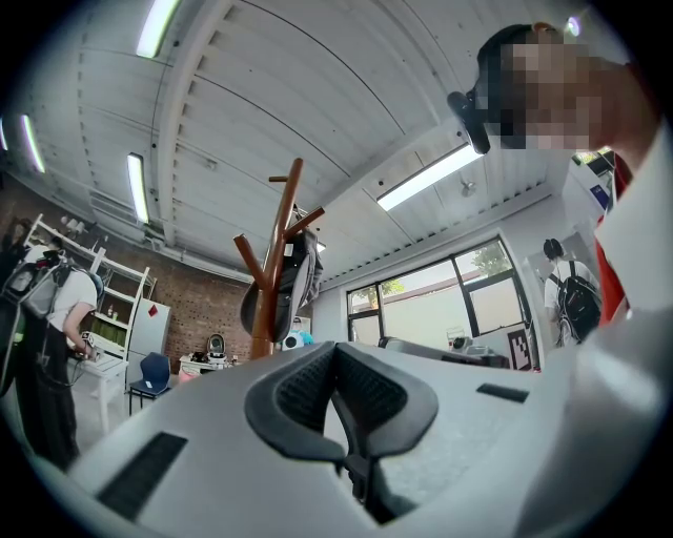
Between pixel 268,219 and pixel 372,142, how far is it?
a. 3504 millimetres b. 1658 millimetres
b.
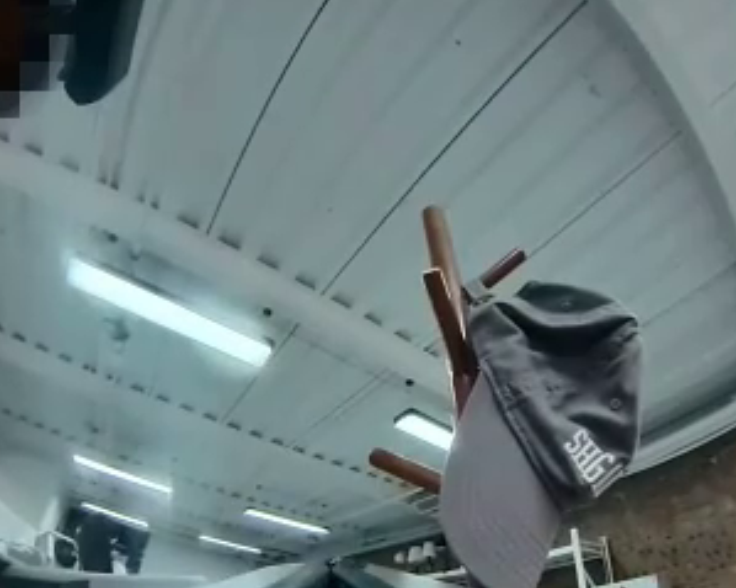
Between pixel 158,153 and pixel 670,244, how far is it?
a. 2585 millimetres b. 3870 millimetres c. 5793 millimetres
a.
